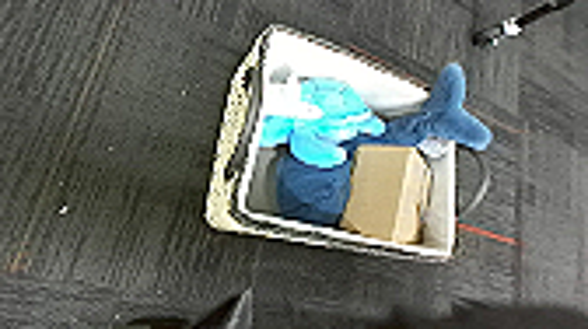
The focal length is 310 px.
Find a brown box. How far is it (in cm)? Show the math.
Pixel: (390, 176)
Opposite edges: (380, 236), (396, 149)
Span in pixels = sqrt((396 - 380)^2 + (236 - 149)^2) = 88 px
Actual span: about 12.6 cm
Distance = focal length * actual span / span in pixels = 310 * 12.6 / 88 = 44.4 cm
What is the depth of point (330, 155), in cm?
46.1
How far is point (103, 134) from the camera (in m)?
0.479
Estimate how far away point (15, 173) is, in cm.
42.7
